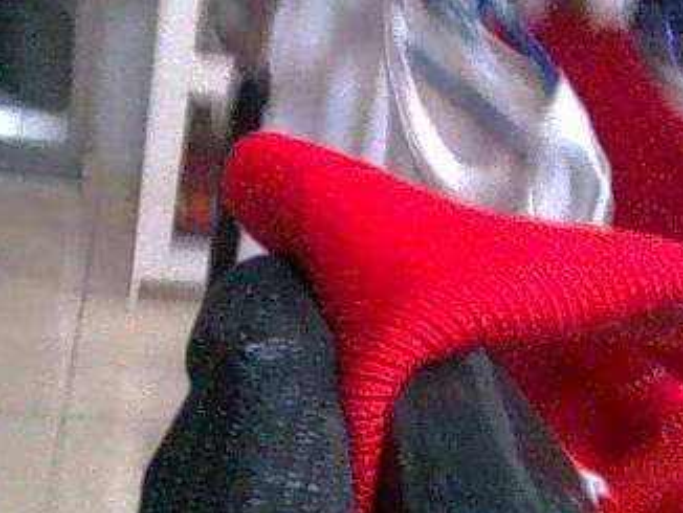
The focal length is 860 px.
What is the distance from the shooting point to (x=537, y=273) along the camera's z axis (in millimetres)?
73

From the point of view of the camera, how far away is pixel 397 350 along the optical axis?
6.6cm

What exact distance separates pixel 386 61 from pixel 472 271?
1.820 ft

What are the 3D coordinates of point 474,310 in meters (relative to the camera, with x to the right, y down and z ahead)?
(0.010, 0.004, 0.069)

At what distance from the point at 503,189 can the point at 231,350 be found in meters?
0.52

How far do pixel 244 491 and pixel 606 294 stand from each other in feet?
0.12

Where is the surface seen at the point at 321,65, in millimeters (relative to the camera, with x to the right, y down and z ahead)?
(-15, -143, 641)

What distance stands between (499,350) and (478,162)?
0.52 meters

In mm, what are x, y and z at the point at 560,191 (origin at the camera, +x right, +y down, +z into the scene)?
(133, -40, 536)

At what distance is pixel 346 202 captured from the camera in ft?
0.27

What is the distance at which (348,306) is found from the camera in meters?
0.07

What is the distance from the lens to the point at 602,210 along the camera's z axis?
53.4cm

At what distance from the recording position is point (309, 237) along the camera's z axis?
0.268 feet

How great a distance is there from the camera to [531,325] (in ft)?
0.24

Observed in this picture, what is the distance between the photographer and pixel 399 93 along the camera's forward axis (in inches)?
23.81

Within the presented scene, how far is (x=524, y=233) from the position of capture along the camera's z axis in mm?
79

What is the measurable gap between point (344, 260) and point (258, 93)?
0.53 metres
